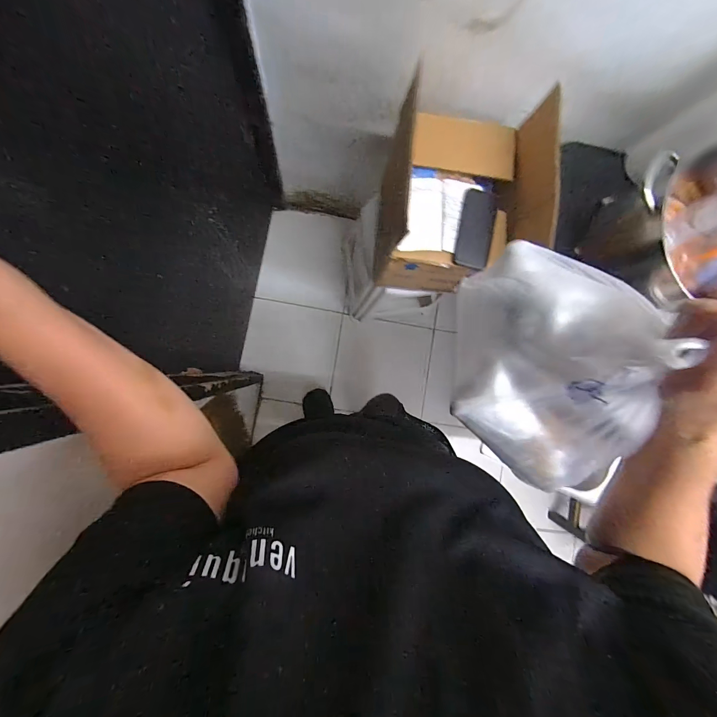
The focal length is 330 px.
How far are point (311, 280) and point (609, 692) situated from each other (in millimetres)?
1376

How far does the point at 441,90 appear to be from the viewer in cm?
78.5

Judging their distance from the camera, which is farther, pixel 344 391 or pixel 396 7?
pixel 344 391

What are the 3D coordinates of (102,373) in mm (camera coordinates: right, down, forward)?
(-201, 12, 259)

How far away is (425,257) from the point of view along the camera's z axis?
728 millimetres

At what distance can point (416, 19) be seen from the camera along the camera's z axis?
0.71m

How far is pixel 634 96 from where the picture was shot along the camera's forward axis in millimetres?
692

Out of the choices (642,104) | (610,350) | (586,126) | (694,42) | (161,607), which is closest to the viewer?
(161,607)

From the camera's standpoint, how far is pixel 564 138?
82.3 centimetres

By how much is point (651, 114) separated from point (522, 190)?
29.6 centimetres

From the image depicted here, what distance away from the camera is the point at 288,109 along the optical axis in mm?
914

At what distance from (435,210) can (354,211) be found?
0.54 metres

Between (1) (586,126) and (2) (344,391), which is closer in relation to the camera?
(1) (586,126)

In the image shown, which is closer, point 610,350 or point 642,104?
point 610,350

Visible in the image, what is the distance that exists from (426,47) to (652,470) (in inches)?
36.03

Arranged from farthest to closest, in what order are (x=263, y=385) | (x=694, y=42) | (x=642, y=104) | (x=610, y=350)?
1. (x=263, y=385)
2. (x=642, y=104)
3. (x=694, y=42)
4. (x=610, y=350)

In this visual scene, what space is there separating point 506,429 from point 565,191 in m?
0.86

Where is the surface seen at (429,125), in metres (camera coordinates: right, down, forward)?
(0.174, -0.571, 0.805)

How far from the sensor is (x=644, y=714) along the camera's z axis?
180 millimetres

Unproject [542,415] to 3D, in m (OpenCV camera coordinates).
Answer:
(0.177, 0.055, 0.318)

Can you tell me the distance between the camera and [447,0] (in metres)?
0.67

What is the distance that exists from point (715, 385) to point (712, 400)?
0.01m

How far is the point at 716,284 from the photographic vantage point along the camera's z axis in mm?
660
